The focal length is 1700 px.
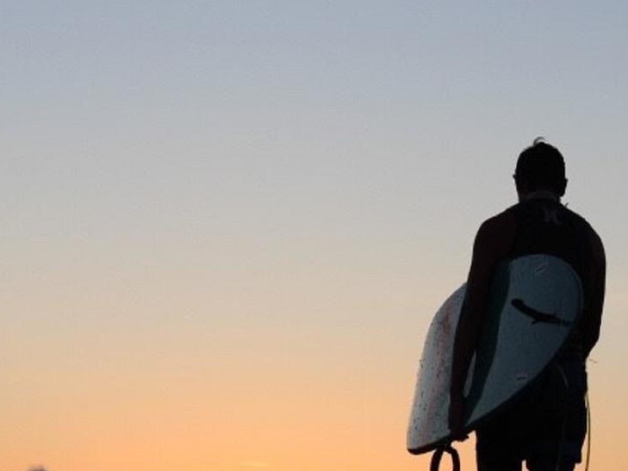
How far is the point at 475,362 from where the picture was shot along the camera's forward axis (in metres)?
7.15

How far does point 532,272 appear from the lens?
7.12m

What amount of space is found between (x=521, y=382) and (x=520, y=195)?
0.94m

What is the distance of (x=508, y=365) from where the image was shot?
694 centimetres

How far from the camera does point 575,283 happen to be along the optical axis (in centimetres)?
706

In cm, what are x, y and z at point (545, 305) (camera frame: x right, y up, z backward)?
(96, -29, -703)

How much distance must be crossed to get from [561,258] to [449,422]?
0.83 meters

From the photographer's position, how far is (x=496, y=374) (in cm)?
698

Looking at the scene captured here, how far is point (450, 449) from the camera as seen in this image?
24.3ft

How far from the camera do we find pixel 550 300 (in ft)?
23.0

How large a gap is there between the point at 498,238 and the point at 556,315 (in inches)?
17.0

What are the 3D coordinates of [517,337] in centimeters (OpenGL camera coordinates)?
(85, -42, -706)

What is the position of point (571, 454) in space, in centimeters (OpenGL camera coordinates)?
(104, -88, -685)

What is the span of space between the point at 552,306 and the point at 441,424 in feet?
2.62

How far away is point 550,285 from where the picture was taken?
7059 millimetres

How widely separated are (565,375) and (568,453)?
0.32 m

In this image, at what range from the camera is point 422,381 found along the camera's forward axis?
8.18 metres
